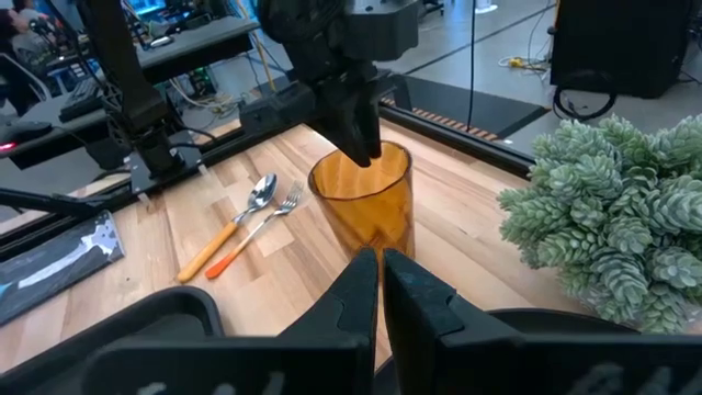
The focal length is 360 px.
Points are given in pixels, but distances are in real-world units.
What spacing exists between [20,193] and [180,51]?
56.9cm

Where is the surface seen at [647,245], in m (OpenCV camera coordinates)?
(0.168, 0.025, 0.197)

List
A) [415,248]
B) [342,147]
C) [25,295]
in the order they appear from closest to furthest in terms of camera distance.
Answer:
[342,147], [415,248], [25,295]

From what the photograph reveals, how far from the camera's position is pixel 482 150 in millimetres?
457

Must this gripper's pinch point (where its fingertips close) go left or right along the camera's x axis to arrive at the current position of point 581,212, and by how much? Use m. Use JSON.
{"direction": "right", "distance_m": 0.127}

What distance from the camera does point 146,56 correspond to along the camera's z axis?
0.96 meters

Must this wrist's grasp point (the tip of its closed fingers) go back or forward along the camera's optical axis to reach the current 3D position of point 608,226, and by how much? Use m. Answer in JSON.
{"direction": "forward", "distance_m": 0.090}

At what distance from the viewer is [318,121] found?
297 millimetres

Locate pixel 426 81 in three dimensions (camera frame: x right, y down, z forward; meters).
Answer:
(0.643, -0.969, 2.901)

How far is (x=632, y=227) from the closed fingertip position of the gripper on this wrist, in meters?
0.16

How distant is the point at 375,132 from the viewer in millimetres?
329

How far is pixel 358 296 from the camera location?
0.237ft

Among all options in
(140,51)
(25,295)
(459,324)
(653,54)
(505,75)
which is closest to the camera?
(459,324)

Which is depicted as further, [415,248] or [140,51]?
[140,51]

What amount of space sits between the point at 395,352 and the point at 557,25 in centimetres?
247.7

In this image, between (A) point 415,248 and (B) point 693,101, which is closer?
(A) point 415,248

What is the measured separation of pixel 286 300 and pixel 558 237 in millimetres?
248

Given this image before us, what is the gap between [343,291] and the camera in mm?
75

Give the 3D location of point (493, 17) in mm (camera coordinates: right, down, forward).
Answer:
(1619, -2037, 3925)

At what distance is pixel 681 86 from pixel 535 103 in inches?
27.67

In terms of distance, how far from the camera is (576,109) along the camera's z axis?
201.7 centimetres

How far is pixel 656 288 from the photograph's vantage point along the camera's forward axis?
0.19m

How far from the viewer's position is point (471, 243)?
1.171 ft

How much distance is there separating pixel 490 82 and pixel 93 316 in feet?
9.11

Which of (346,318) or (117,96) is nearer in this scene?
(346,318)

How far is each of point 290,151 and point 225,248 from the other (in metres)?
0.23

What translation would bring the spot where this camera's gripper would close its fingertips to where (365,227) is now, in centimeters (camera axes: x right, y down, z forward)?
(0.5, 0.4, 18.2)
